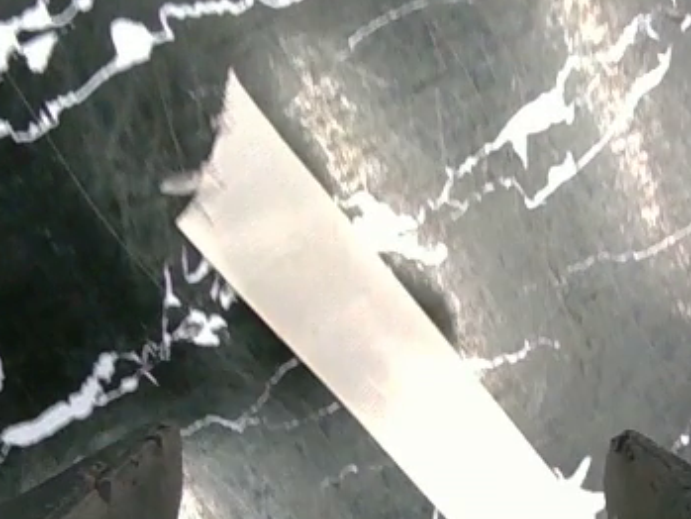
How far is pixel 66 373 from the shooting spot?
16.3 cm

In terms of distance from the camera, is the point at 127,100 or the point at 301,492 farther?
the point at 301,492

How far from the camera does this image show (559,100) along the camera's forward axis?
176 millimetres

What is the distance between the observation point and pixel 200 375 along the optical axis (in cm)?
16.9

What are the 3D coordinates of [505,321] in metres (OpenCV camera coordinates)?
(0.035, 0.014, 0.183)

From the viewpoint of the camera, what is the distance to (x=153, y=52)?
6.18 inches

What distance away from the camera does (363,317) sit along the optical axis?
175 millimetres

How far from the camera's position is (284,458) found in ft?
0.58

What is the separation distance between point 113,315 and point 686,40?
129mm

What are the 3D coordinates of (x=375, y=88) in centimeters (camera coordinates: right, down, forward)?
(0.6, -3.2, 16.7)

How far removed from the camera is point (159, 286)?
0.16 m

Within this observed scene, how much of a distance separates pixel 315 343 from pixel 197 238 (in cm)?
3.2

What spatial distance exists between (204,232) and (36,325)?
35 mm

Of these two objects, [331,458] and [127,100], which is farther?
[331,458]

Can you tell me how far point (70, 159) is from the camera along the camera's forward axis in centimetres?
15.7

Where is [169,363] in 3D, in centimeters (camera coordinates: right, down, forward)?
(-3.4, 2.0, 16.8)

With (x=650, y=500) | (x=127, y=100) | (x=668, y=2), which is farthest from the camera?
(x=668, y=2)

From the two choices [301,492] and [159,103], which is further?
[301,492]

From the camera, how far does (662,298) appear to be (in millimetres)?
191

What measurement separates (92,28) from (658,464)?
118mm

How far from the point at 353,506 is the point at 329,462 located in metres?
0.01

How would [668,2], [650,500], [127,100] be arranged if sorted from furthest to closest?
[668,2]
[127,100]
[650,500]

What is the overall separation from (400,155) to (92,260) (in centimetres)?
6.2
